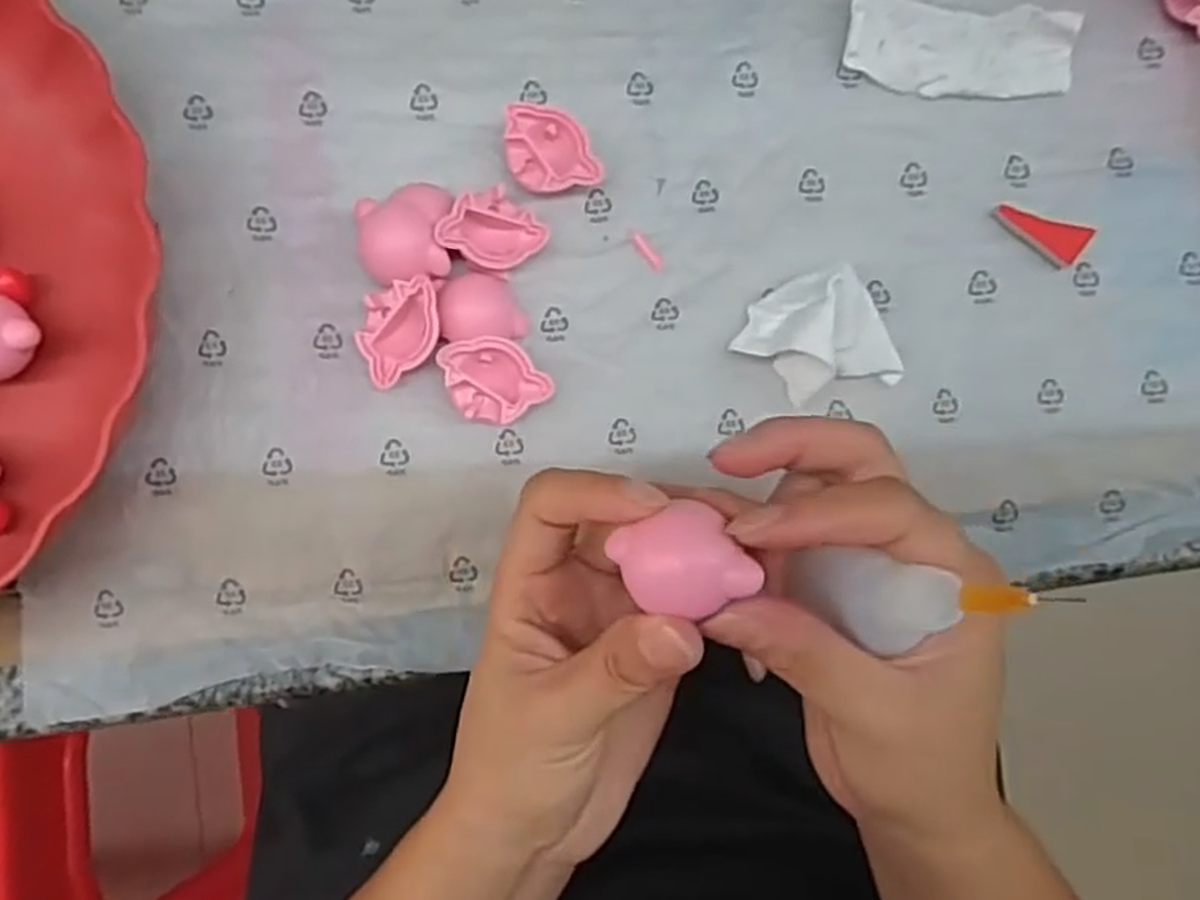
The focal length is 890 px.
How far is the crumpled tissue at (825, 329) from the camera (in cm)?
30.0
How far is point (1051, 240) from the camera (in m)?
0.32
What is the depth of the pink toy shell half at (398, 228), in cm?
30.0
